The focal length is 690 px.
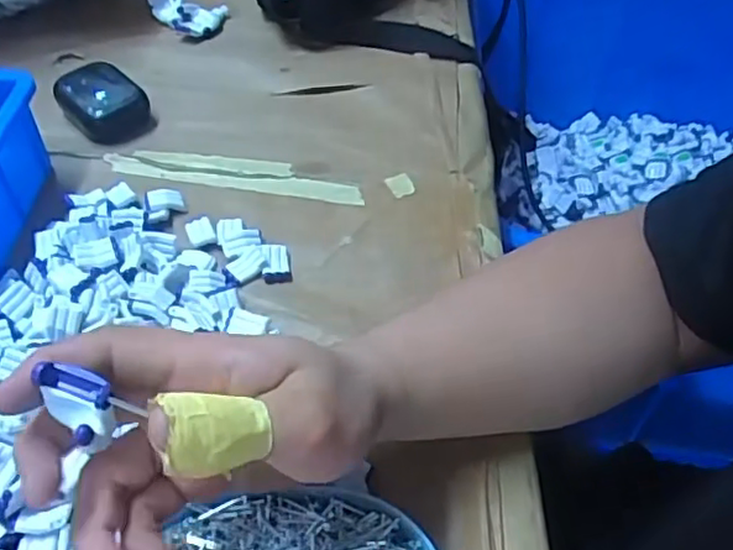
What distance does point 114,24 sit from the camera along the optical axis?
63.3 centimetres

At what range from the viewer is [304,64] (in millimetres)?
583

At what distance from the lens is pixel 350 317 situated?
1.352 ft

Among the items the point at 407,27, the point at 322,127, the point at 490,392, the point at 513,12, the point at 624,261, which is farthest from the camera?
the point at 513,12

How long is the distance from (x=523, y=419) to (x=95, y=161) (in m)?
0.350

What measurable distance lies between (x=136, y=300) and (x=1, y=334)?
0.077 metres

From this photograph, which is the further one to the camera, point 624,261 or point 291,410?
point 624,261

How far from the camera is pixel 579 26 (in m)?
0.931

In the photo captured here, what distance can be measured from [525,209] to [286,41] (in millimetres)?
377

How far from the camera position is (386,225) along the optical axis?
1.516 feet

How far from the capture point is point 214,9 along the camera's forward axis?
0.612 m

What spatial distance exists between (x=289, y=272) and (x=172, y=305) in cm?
7.9

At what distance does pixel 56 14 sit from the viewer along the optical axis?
619 mm

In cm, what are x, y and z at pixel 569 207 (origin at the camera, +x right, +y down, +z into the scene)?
(23.3, -7.8, 81.1)

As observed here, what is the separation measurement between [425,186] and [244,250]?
0.461ft

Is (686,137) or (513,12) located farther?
(686,137)

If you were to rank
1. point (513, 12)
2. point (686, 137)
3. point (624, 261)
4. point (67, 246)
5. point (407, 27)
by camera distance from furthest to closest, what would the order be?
point (686, 137), point (513, 12), point (407, 27), point (67, 246), point (624, 261)

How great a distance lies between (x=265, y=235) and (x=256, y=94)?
0.511 ft

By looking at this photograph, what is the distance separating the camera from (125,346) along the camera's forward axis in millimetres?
232

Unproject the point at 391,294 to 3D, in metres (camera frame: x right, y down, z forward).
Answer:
(0.015, 0.012, 0.426)

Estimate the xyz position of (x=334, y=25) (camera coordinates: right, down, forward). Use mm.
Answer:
(-28, -212, 587)

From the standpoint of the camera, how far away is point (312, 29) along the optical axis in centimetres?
58.4

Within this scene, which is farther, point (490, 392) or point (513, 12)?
point (513, 12)
